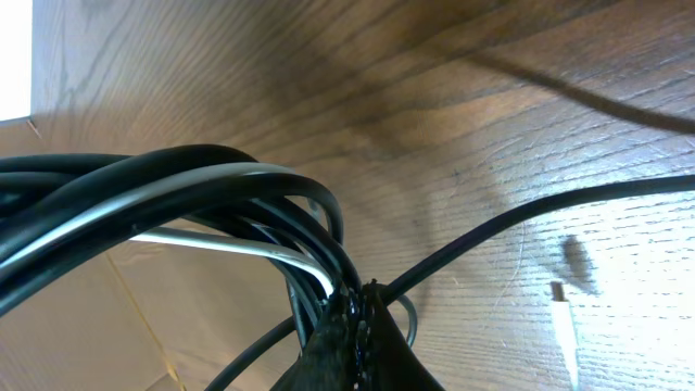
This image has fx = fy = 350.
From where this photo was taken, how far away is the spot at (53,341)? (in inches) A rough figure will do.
26

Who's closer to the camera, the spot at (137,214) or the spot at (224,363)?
spot at (137,214)

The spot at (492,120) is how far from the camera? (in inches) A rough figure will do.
6

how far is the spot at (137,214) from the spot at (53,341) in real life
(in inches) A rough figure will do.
32

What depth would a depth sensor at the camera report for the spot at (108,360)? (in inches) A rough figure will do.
28

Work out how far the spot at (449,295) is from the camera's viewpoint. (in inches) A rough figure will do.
8

